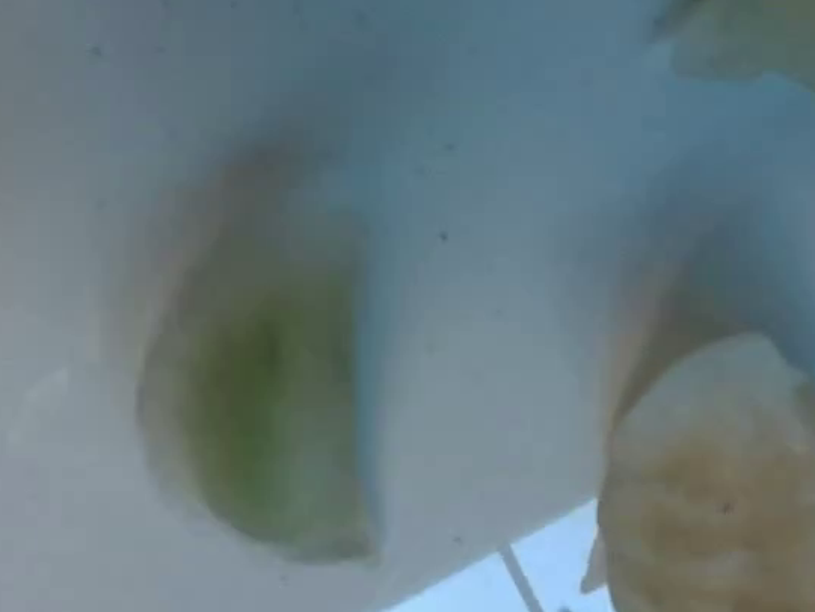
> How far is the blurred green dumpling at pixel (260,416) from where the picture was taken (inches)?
6 in
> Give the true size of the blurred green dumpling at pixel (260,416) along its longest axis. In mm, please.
36 mm
